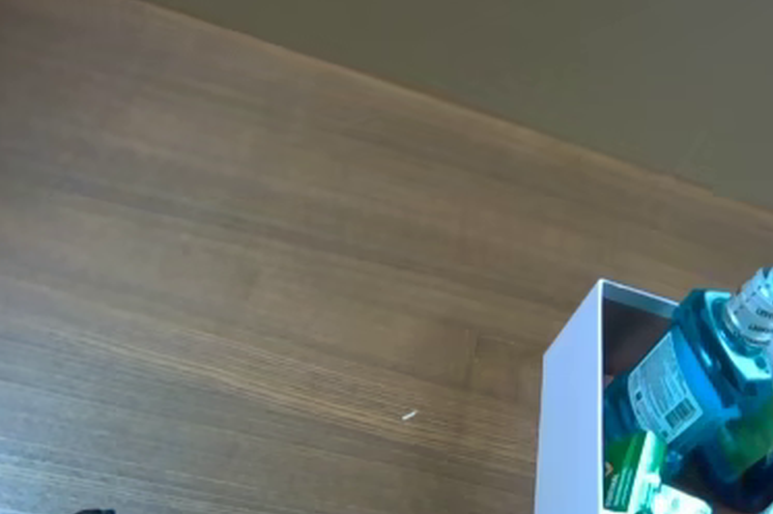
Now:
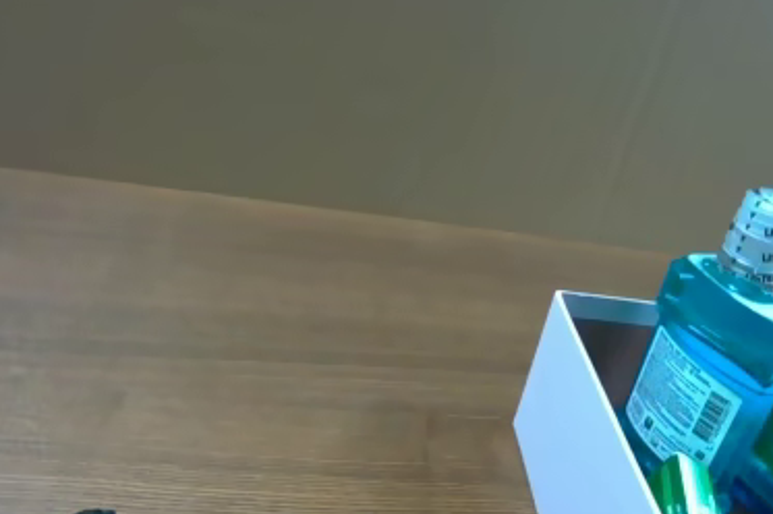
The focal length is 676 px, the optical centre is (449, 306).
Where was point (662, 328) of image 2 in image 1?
[671, 333]
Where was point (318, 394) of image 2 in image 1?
[399, 299]
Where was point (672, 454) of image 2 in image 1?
[644, 428]
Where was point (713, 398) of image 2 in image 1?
[685, 403]
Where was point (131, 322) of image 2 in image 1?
[267, 203]
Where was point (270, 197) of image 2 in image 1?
[392, 80]
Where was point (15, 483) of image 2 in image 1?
[185, 335]
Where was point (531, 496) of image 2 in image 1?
[538, 419]
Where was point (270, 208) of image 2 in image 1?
[390, 92]
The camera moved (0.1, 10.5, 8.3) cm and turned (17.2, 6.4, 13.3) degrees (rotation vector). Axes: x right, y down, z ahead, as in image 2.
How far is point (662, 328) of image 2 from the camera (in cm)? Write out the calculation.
Same point in image 1: (671, 333)
Lens distortion: small
Without the rotation = (671, 333) rotated by (-17.2, -6.4, -13.3) degrees = (623, 494)
Disparity in y = 494 − 328 = 166 px
Pixels from centre = 494 − 306 = 188 px
Depth = (focal length × move down − pixels from centre × move ahead) / disparity = (676 × 10.5 − 188 × 8.3) / 166 = (7098 − 1560.4) / 166 = 5537.6 / 166 = 33.4 cm
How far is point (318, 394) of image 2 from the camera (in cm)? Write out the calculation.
Same point in image 1: (399, 299)
Lens distortion: small
Without the rotation = (399, 299) rotated by (-17.2, -6.4, -13.3) degrees = (342, 529)
Disparity in y = 529 − 394 = 135 px
Pixels from centre = 529 − 306 = 223 px
Depth = (focal length × move down − pixels from centre × move ahead) / disparity = (676 × 10.5 − 223 × 8.3) / 135 = (7098 − 1850.9) / 135 = 5247.1 / 135 = 38.9 cm
